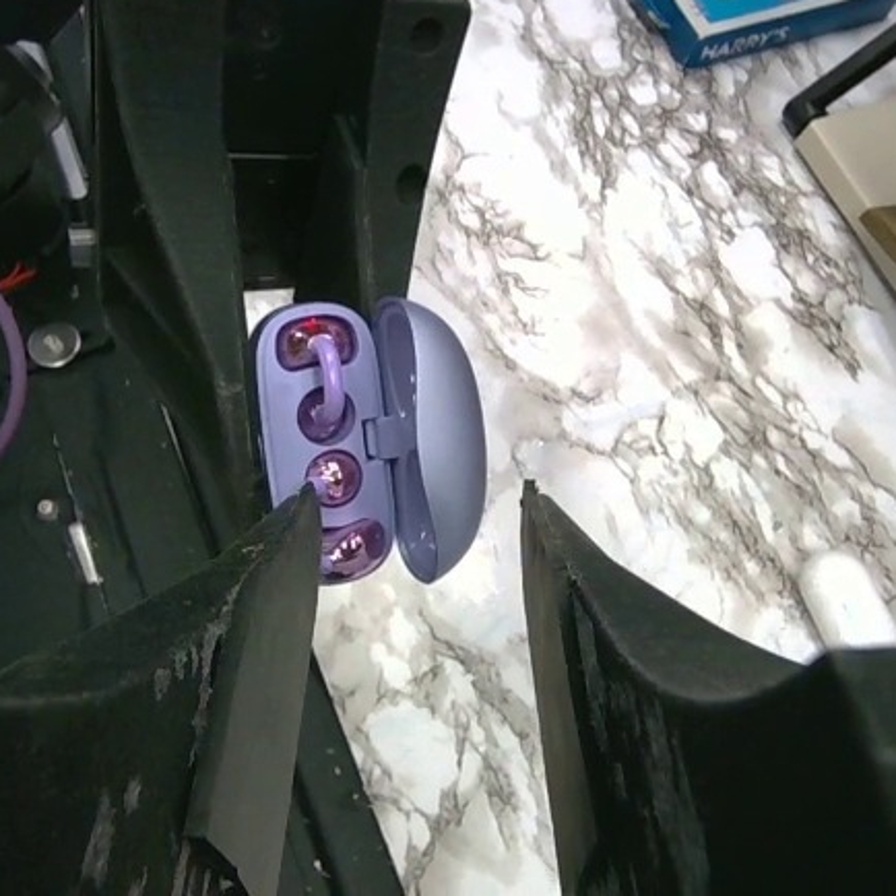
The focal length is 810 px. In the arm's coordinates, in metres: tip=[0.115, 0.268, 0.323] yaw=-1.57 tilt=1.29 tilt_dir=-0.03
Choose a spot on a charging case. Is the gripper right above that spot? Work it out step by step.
Charging case: pixel (411, 430)
Going straight down, the gripper lands at: (413, 544)
Gap right in the image: about -0.001 m
Gap up in the image: about 0.021 m
Image right, in the arm's axes = (cos(yaw), sin(yaw)) = (cos(-1.57), sin(-1.57)) = (0.001, -1.000)
Image up, in the arm's axes = (-sin(yaw), cos(yaw)) = (1.000, 0.001)
Move = gap right * image right + gap up * image up = -0.001 * (0.001, -1.000) + 0.021 * (1.000, 0.001) = (0.021, 0.001) m
New position = tip + move = (0.115, 0.268) + (0.021, 0.001) = (0.136, 0.269) m
Length of the move = sqrt(0.021^2 + 0.001^2) = 0.021 m
Lined up (within 0.02 m)? 0.021 >= 0.02, so no
